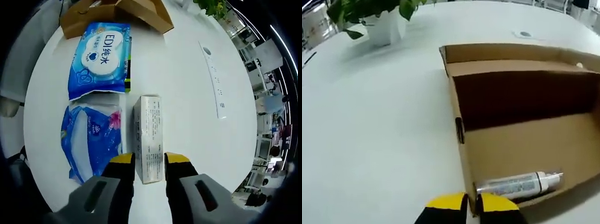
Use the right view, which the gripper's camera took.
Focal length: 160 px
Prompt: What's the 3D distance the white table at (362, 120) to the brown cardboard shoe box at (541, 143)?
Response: 0.330 meters or so.

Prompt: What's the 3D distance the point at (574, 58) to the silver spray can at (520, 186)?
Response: 0.320 meters or so.

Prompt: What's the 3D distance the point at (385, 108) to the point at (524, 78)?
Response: 0.253 meters or so.

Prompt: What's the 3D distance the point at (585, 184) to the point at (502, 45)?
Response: 0.321 meters or so.

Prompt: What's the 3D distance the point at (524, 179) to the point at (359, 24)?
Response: 1.077 meters or so.

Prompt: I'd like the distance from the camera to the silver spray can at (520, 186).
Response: That's 0.153 meters.

